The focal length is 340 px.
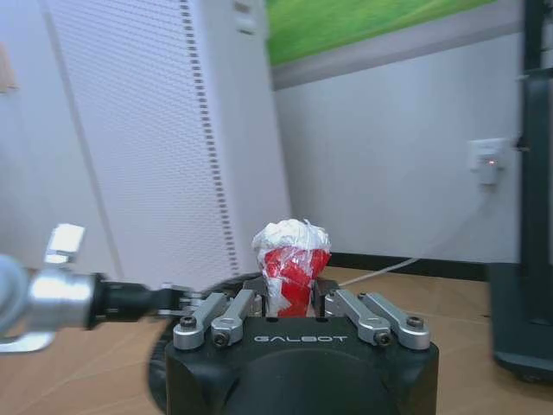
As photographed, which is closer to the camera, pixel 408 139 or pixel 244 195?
pixel 244 195

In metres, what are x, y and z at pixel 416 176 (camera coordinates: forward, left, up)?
(1.069, -0.456, 0.107)

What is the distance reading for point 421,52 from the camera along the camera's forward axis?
962mm

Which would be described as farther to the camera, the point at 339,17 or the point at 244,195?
the point at 339,17

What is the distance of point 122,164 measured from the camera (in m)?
0.99

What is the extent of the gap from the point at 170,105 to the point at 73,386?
2.501 feet

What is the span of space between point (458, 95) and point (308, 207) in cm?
62.1

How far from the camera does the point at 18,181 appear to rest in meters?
1.47

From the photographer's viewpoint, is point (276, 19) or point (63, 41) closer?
point (63, 41)

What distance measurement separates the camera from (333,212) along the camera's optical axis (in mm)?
1263

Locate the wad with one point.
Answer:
(292, 255)

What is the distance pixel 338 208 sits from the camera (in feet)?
4.09

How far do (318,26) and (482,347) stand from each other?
3.372ft

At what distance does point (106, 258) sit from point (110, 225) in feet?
0.65

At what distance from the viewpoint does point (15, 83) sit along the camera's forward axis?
1239mm

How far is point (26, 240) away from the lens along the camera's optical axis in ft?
5.27

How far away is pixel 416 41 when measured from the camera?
96.1 cm

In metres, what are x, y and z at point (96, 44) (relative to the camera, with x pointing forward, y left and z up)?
(0.906, 0.474, 0.449)
